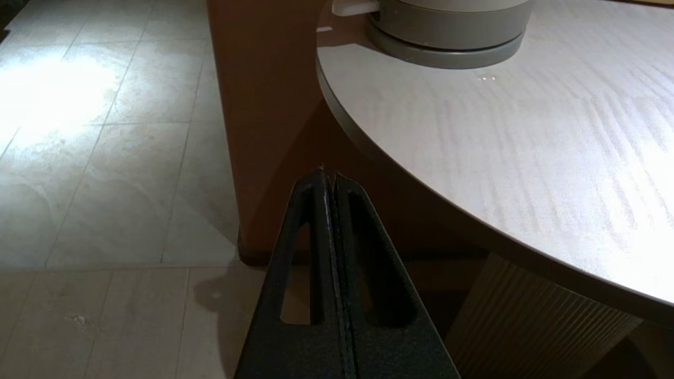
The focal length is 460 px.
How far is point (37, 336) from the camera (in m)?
0.979
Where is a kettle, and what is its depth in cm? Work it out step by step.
Pixel: (449, 1)
Edge pixels: (333, 9), (531, 9)
Span in the image = 531 − 333 = 198 px
Real span ≈ 15.5 cm
Distance = focal length × real span ÷ span in the image = 460 × 15.5 ÷ 198 = 36.0 cm
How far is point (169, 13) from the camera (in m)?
1.918
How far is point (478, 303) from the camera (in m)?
0.723
